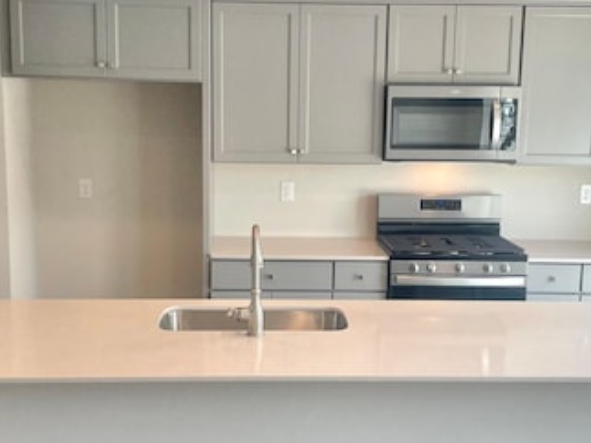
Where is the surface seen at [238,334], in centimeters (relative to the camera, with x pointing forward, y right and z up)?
(277, -19, -38)

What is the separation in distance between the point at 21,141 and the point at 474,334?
2819 millimetres

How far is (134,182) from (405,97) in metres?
1.63

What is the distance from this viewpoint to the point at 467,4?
14.4 ft

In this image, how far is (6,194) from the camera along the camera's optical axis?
423 centimetres

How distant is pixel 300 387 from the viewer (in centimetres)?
262

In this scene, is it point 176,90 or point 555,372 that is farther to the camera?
point 176,90

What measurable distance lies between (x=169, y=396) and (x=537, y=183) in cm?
300

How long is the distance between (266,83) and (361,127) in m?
0.57

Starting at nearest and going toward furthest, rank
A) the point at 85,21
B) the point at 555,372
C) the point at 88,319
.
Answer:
the point at 555,372
the point at 88,319
the point at 85,21

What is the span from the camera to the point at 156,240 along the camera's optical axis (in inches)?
189

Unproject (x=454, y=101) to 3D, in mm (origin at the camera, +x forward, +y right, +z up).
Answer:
(4433, 857, 644)

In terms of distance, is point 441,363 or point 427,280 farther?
point 427,280

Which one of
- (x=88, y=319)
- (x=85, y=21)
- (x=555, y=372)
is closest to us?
(x=555, y=372)

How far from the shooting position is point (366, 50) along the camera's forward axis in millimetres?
4412

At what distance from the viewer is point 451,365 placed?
2.45 m

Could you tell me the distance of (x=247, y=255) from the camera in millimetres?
4317

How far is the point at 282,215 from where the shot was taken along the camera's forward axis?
482 cm

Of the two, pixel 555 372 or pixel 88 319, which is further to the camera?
pixel 88 319

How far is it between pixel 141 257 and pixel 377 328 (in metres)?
2.31

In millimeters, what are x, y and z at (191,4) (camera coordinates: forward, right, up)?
(4236, -541, 1119)

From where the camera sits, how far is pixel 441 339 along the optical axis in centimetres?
273

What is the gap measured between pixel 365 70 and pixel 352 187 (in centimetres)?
73
